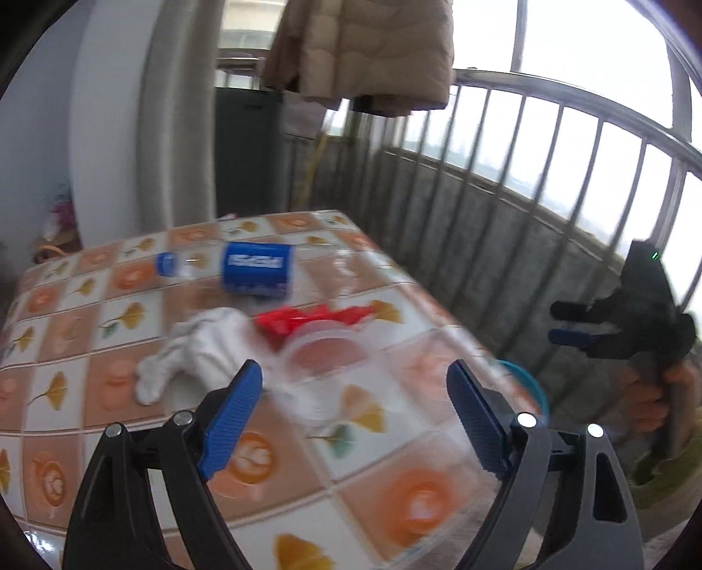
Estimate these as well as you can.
Which of these is closer to the viewer: the point at (226, 79) or the point at (344, 487)?
A: the point at (226, 79) B: the point at (344, 487)

B

Give the depth of the point at (246, 169) relative to the camera.
A: 86.6 centimetres B: 143.2 centimetres C: 52.3 centimetres

A

Which of these two is further from the camera: the point at (498, 366), the point at (300, 462)?
A: the point at (498, 366) B: the point at (300, 462)

A

